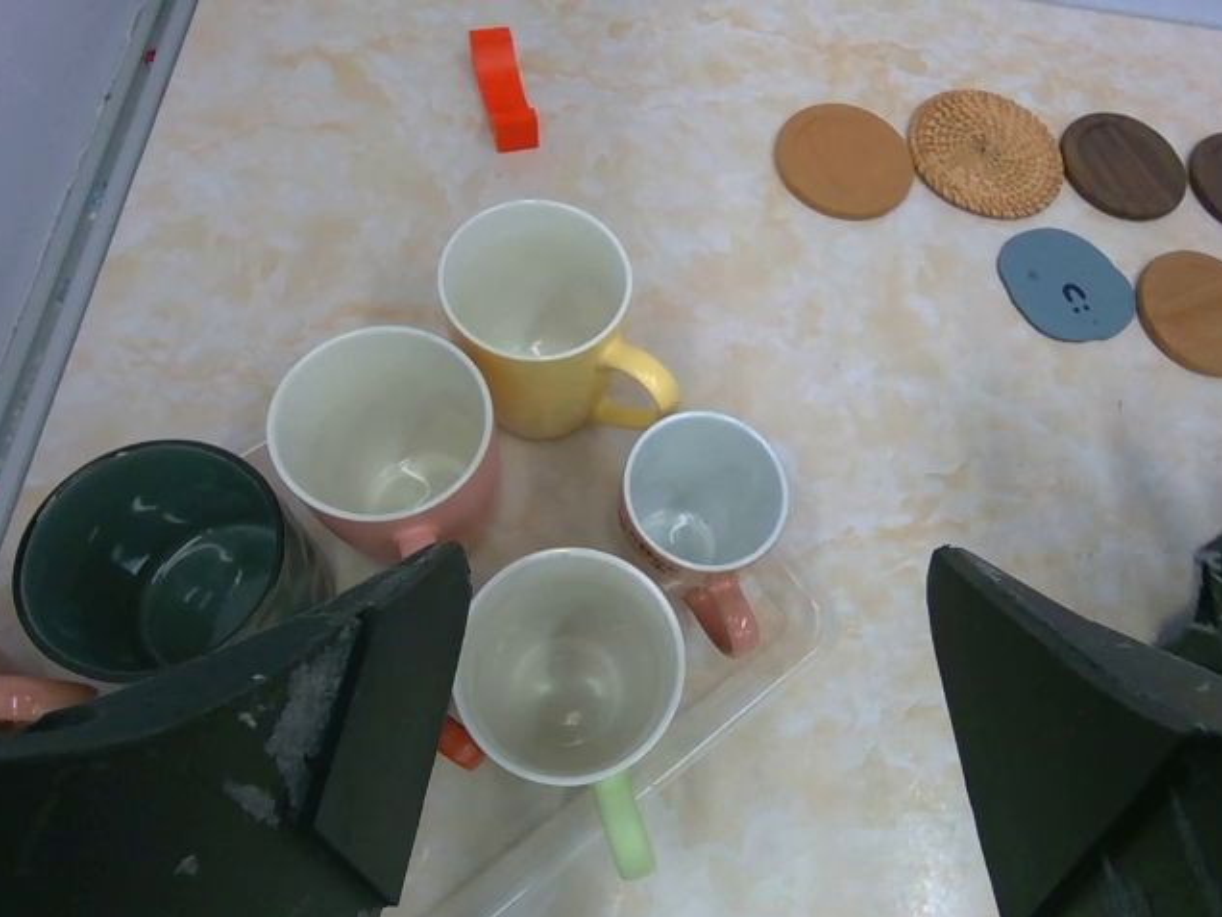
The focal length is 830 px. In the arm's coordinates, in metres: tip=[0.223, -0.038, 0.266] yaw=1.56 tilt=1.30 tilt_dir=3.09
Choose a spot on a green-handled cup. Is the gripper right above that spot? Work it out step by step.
Green-handled cup: at (567, 687)
Spot straight below the gripper: (619, 726)
Offset right in the image ≈ -0.023 m
Offset up in the image ≈ 0.021 m
Image right, in the arm's axes = (cos(yaw), sin(yaw)) = (cos(1.56), sin(1.56)) = (0.011, 1.000)
Image up, in the arm's axes = (-sin(yaw), cos(yaw)) = (-1.000, 0.011)
Move = offset right · image right + offset up · image up = -0.023 · (0.011, 1.000) + 0.021 · (-1.000, 0.011) = (-0.021, -0.023) m
New position = tip + move = (0.223, -0.038) + (-0.021, -0.023) = (0.202, -0.061) m
Length of the move = √((-0.021)² + (-0.023)²) = 0.031 m
Lined up (within 0.02 m)? 0.031 ≥ 0.02, so no
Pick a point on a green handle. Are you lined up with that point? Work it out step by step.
Green handle: at (613, 793)
Spot straight below the gripper: (619, 726)
Offset right in the image ≈ -0.005 m
Offset up in the image ≈ -0.029 m
Image right, in the arm's axes = (cos(yaw), sin(yaw)) = (cos(1.56), sin(1.56)) = (0.011, 1.000)
Image up, in the arm's axes = (-sin(yaw), cos(yaw)) = (-1.000, 0.011)
Move = offset right · image right + offset up · image up = -0.005 · (0.011, 1.000) + (-0.029) · (-1.000, 0.011) = (0.029, -0.005) m
New position = tip + move = (0.223, -0.038) + (0.029, -0.005) = (0.252, -0.043) m
Length of the move = √(0.029² + (-0.005)²) = 0.029 m
Lined up (within 0.02 m)? 0.029 ≥ 0.02, so no
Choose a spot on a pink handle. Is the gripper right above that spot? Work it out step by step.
Pink handle: at (715, 600)
Spot straight below the gripper: (619, 726)
Offset right in the image ≈ 0.036 m
Offset up in the image ≈ 0.046 m
Image right, in the arm's axes = (cos(yaw), sin(yaw)) = (cos(1.56), sin(1.56)) = (0.011, 1.000)
Image up, in the arm's axes = (-sin(yaw), cos(yaw)) = (-1.000, 0.011)
Move = offset right · image right + offset up · image up = 0.036 · (0.011, 1.000) + 0.046 · (-1.000, 0.011) = (-0.046, 0.037) m
New position = tip + move = (0.223, -0.038) + (-0.046, 0.037) = (0.177, -0.001) m
Length of the move = √((-0.046)² + 0.037²) = 0.059 m
Lined up (within 0.02 m)? 0.059 ≥ 0.02, so no
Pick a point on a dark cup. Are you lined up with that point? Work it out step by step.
Dark cup: at (166, 556)
Spot straight below the gripper: (619, 726)
Offset right in the image ≈ -0.200 m
Offset up in the image ≈ 0.068 m
Image right, in the arm's axes = (cos(yaw), sin(yaw)) = (cos(1.56), sin(1.56)) = (0.011, 1.000)
Image up, in the arm's axes = (-sin(yaw), cos(yaw)) = (-1.000, 0.011)
Move = offset right · image right + offset up · image up = -0.200 · (0.011, 1.000) + 0.068 · (-1.000, 0.011) = (-0.070, -0.199) m
New position = tip + move = (0.223, -0.038) + (-0.070, -0.199) = (0.153, -0.237) m
Length of the move = √((-0.070)² + (-0.199)²) = 0.211 m
Lined up (within 0.02 m)? 0.211 ≥ 0.02, so no
